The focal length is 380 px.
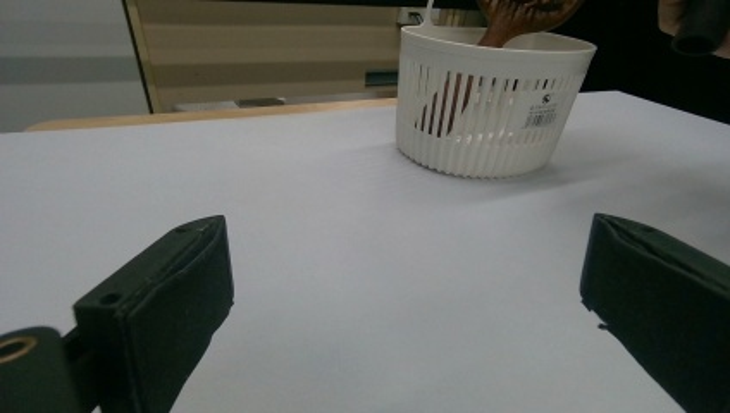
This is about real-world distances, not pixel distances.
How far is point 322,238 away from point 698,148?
1.406 feet

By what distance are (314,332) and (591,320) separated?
13.5 cm

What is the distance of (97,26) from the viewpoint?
107.7cm

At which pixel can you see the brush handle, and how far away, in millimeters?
(494, 30), 304 millimeters

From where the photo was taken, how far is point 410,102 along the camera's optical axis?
30.1 centimetres

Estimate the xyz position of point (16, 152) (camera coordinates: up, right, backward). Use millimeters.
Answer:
(43, -277, -294)

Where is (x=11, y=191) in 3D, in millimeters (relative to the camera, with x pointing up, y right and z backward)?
(10, -237, -248)

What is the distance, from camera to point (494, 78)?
25.6 cm

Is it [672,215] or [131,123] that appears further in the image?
[131,123]

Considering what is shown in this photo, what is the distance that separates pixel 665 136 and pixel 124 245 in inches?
21.10

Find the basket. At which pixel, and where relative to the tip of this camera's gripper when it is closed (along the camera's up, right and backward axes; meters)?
(481, 129), offset (0.065, 0.076, -0.164)

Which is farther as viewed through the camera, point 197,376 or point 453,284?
point 453,284

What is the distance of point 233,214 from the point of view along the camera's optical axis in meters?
0.243

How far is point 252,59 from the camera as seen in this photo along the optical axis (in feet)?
4.330

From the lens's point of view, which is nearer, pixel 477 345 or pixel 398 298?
pixel 477 345

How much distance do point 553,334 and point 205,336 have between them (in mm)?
158

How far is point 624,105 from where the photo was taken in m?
0.527

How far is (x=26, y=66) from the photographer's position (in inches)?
41.21

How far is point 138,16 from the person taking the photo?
1.113 meters
